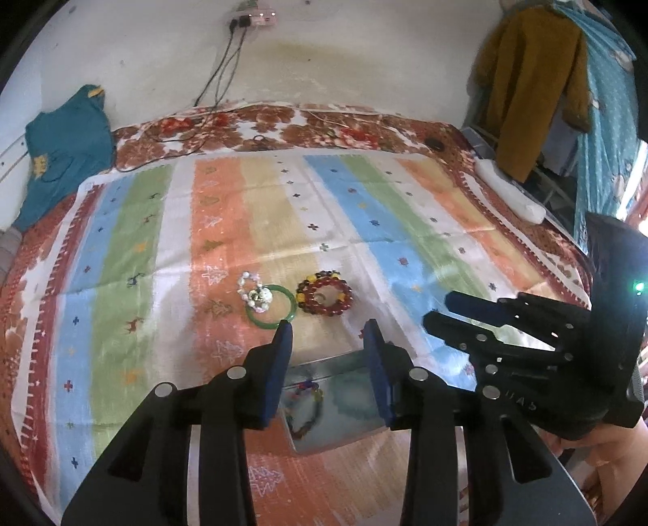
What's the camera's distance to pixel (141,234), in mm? 381
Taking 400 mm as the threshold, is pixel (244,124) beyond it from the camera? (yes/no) Yes
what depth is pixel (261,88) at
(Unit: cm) 76.8
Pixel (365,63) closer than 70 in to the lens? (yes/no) Yes
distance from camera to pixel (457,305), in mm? 179
